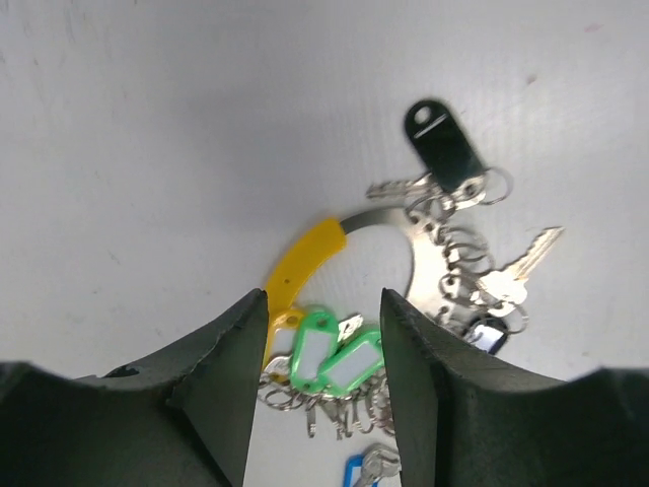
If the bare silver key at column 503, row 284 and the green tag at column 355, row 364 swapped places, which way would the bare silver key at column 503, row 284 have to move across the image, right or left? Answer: left
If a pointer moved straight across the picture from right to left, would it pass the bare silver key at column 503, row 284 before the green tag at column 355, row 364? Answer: yes
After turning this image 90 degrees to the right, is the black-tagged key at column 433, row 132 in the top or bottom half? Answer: bottom
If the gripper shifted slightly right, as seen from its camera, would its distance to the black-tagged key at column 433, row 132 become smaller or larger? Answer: smaller
